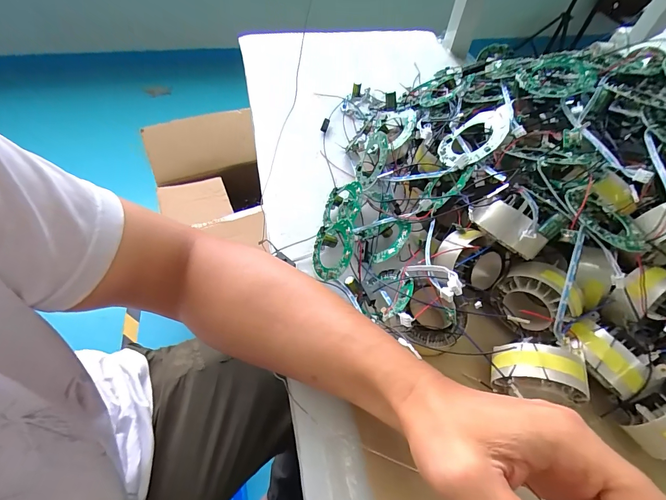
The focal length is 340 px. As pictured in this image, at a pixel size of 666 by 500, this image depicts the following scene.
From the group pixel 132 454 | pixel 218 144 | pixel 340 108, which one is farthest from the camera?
pixel 218 144

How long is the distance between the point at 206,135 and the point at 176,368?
0.93 metres

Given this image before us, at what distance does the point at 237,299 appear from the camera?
11.01 inches

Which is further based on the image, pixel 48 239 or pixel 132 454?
pixel 132 454

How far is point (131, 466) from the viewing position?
0.35 metres

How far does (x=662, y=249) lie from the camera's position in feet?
0.92

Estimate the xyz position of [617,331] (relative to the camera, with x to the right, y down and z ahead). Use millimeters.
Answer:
(228, 65, 276)

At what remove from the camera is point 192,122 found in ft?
3.87

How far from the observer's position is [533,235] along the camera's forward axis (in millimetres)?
272

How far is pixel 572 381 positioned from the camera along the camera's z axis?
0.25 m

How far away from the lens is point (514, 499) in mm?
148

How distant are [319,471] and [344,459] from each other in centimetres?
2.1

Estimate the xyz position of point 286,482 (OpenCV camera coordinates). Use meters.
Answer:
(-0.091, 0.450, 0.665)

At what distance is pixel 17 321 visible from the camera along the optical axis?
0.23m

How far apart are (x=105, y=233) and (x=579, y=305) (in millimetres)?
386

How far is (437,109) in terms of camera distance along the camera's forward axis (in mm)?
413

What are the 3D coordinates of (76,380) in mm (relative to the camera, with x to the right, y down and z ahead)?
(-224, 114, 300)

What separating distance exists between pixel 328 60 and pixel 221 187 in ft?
1.80

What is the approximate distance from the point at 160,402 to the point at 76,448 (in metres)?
0.18

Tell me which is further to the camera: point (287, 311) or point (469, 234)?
point (469, 234)

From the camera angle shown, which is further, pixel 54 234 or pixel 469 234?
pixel 469 234

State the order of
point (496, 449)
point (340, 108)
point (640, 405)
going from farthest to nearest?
point (340, 108) → point (640, 405) → point (496, 449)

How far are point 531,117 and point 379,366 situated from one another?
27.9 cm
